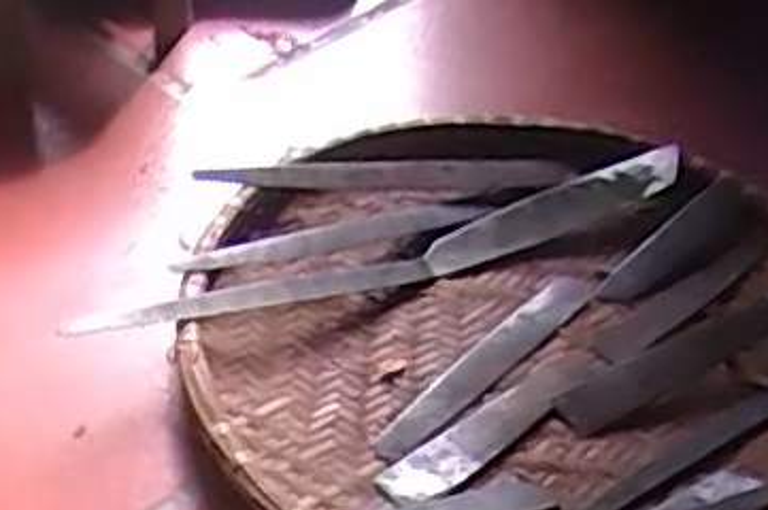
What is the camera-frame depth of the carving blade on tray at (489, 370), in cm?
60.7
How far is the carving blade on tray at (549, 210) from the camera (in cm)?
67.6
